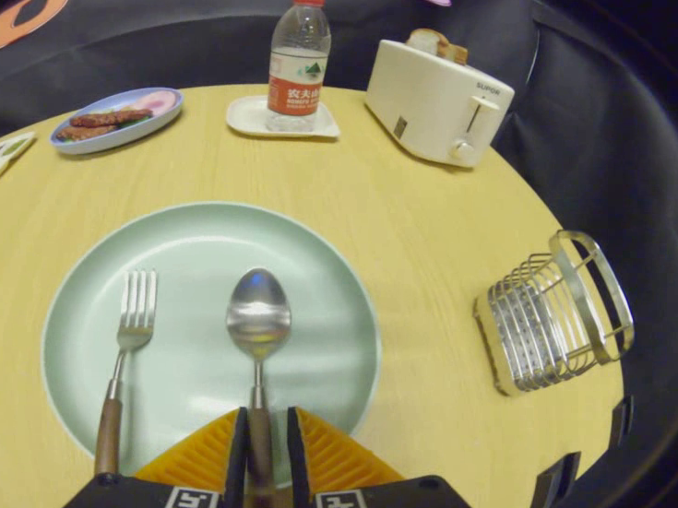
Could you estimate how much farther the small white tray @ (250, 119) is from the camera than the point at (80, 239)?
16.7 centimetres.

What depth does the camera see the point at (401, 453) at?
14.9 centimetres.

is the pale green plate @ (323, 317) behind the white toaster @ (436, 102) depth-wise
Answer yes or no.
No.

Compare the depth of the spoon @ (258, 321) and the point at (324, 306). Which is farther?
The point at (324, 306).

how far away is the fork @ (127, 347) from the camera in this shot
13.9 centimetres.

